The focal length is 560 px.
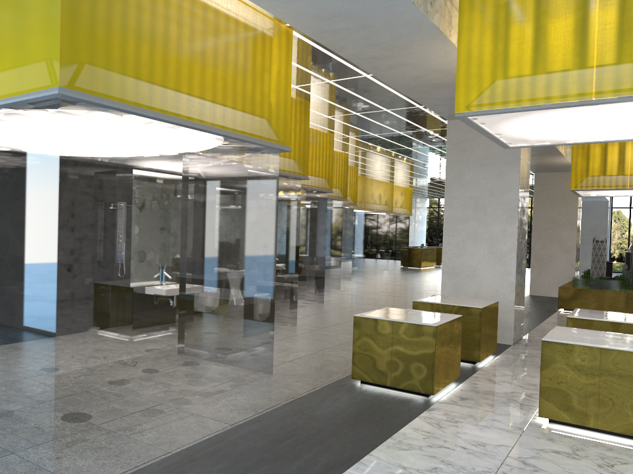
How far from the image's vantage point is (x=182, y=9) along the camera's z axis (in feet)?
23.4

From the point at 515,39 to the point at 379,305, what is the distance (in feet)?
43.9

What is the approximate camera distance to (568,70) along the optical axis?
7.75 metres

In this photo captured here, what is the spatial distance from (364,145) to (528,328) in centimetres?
910

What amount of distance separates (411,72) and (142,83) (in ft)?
18.3

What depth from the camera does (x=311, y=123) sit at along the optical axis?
59.6 feet

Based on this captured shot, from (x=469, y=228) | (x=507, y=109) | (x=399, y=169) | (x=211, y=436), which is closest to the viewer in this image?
(x=211, y=436)

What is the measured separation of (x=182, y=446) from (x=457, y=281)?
1009cm

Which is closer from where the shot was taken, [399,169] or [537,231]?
[537,231]

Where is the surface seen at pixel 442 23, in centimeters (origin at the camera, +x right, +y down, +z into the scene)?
(170, -300, 852)

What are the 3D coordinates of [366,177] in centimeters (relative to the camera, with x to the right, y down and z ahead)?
(285, -359, 3552)

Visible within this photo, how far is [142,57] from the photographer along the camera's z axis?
651 centimetres

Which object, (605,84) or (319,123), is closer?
(605,84)

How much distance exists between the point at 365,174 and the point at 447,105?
2105 cm

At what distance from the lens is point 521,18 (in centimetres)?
798

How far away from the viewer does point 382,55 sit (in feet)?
31.3

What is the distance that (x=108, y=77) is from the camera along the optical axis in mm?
6026

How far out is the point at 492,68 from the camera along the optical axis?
8.12 metres

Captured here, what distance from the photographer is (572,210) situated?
26.8 meters

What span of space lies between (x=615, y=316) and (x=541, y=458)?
5.29m

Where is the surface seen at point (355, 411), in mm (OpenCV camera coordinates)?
(510, 2446, 8189)

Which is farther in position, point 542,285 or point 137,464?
point 542,285

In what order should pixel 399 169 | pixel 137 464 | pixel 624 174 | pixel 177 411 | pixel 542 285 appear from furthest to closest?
pixel 399 169 > pixel 542 285 > pixel 624 174 > pixel 177 411 > pixel 137 464
